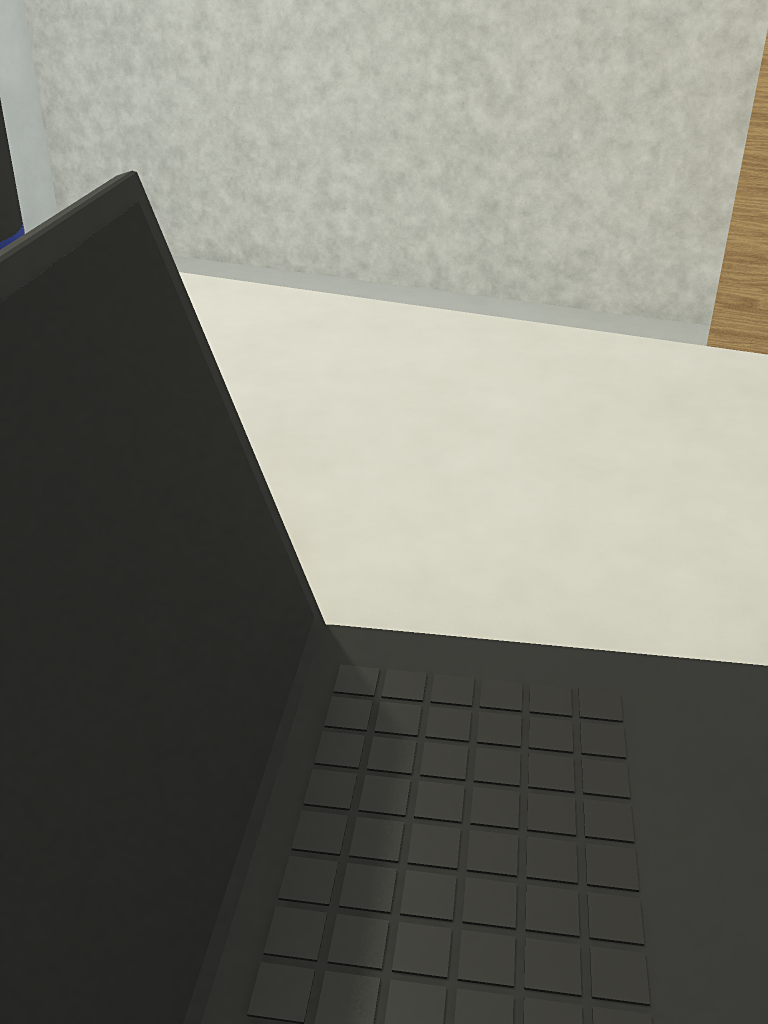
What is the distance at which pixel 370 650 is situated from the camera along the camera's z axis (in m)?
0.409

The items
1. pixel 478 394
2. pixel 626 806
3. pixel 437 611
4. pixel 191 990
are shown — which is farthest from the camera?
pixel 478 394

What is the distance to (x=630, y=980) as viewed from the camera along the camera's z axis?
0.284 meters

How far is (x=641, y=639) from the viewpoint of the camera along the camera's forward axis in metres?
0.436

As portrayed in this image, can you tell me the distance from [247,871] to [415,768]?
71mm

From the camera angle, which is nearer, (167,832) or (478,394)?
(167,832)

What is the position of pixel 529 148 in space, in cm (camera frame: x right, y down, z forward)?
(48.5, -121.2, 330.0)

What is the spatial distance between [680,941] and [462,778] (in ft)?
0.288

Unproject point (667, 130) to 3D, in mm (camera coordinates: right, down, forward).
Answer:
(896, -1206, 3127)

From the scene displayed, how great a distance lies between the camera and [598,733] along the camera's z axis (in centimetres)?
36.8

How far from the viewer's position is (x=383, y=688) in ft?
1.272

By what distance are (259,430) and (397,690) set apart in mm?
260

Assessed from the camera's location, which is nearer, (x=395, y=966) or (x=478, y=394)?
(x=395, y=966)

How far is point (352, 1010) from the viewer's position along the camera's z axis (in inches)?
10.84

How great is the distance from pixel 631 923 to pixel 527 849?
0.039 meters

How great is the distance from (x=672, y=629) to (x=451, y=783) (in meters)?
0.148

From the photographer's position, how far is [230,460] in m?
0.362

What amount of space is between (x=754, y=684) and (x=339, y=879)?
186mm

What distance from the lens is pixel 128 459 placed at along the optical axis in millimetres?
292

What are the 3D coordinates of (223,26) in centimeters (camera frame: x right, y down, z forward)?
(-56.0, -169.5, 345.5)

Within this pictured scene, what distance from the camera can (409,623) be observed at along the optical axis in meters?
0.444

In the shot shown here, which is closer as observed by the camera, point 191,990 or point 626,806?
point 191,990

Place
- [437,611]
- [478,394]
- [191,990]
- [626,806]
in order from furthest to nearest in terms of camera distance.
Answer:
[478,394] > [437,611] > [626,806] > [191,990]
